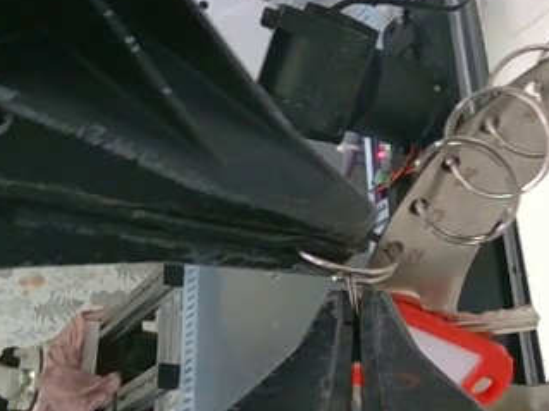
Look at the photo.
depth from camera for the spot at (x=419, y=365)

9.9 centimeters

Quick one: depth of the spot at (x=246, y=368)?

72.0 centimeters

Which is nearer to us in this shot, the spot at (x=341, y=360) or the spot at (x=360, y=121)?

the spot at (x=341, y=360)

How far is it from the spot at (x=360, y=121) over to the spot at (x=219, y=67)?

34.5 centimeters

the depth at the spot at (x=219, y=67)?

16.5 centimeters

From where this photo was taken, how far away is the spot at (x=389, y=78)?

50.3 centimeters

